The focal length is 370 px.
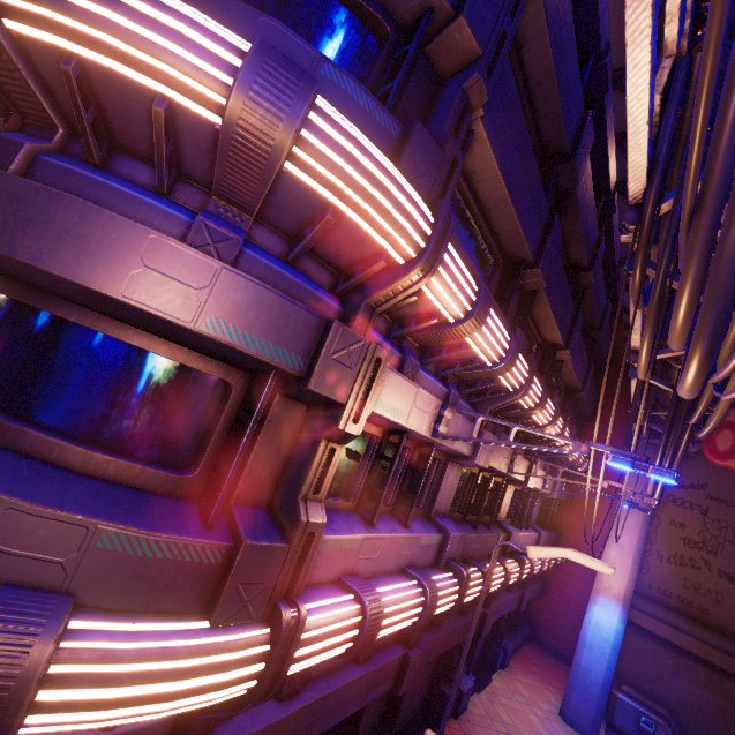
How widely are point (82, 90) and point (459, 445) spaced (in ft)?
23.6

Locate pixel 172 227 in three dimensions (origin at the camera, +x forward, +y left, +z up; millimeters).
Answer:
(3495, 1847, 1322)

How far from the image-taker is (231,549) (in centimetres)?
343

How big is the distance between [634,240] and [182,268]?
5170mm

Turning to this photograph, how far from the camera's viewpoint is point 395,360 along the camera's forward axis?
5.62 m

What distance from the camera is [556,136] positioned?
8.66 metres

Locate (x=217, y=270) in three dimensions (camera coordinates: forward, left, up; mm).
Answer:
(3272, 1330, 860)

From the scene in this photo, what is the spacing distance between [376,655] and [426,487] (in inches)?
125

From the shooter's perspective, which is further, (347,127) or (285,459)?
(285,459)

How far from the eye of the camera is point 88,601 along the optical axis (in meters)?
2.90

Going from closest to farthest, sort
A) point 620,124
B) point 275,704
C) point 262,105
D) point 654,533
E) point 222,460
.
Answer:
point 262,105
point 222,460
point 275,704
point 620,124
point 654,533

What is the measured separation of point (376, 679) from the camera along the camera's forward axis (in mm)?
6567

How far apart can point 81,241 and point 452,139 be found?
406 cm

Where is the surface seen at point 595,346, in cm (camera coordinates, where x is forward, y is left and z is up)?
(1847, -1142, 104)

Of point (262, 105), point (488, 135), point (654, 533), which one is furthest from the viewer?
point (654, 533)

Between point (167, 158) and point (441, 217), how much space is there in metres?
2.83

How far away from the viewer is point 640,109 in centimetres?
371

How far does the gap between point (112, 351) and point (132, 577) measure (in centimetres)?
206

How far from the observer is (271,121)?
9.81 feet

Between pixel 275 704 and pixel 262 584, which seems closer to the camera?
pixel 262 584

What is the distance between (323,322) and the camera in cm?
378

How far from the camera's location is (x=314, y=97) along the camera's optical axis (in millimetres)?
3206

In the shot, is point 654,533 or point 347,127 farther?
point 654,533
